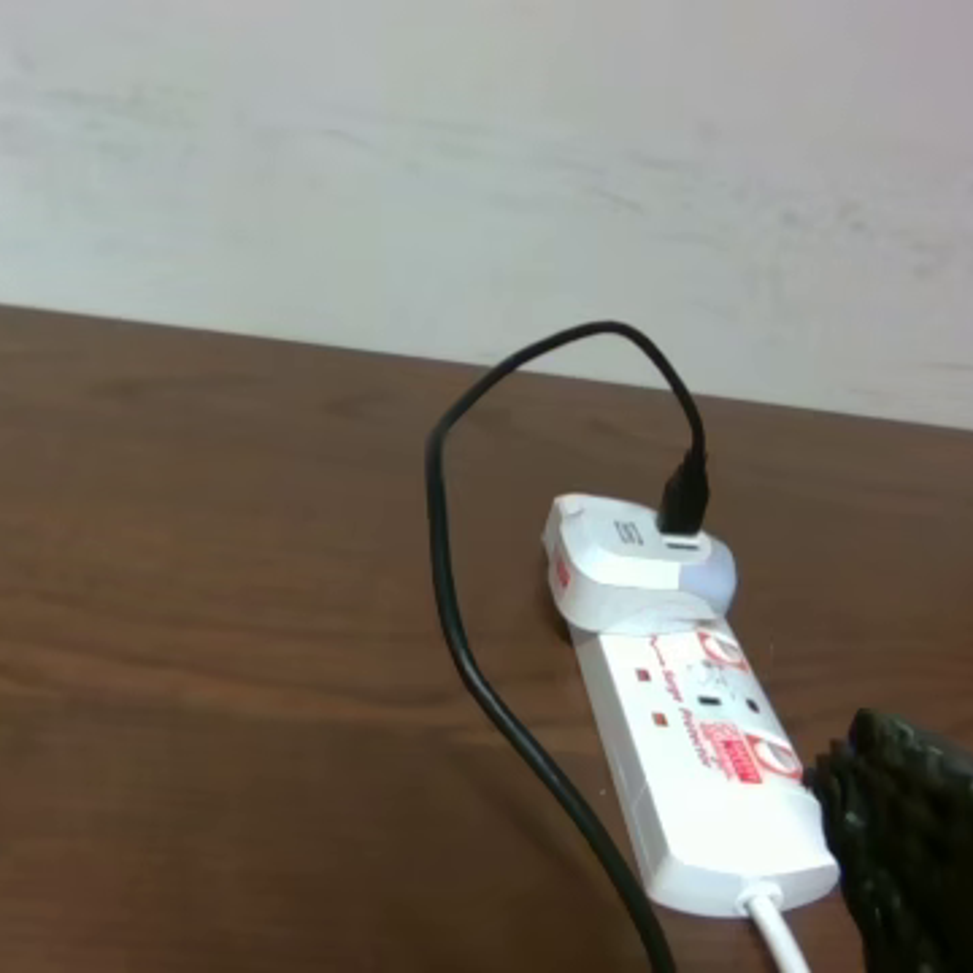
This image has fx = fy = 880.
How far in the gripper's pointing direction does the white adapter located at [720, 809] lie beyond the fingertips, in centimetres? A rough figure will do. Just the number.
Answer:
14
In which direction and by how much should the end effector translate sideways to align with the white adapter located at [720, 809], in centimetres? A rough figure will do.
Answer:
right 11
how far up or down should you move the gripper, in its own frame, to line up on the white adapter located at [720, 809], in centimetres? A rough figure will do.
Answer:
down 14
